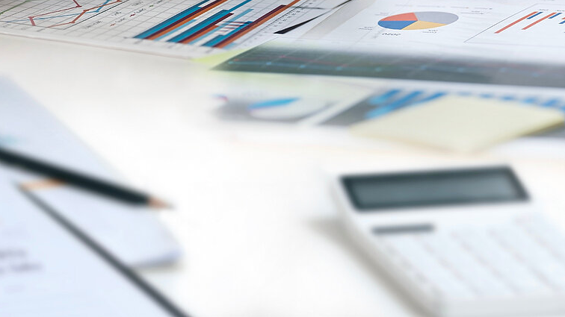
The actual distance between the yellow sticky note at (460, 122) and the document with charts at (498, 63) is close to 0.085 meters.
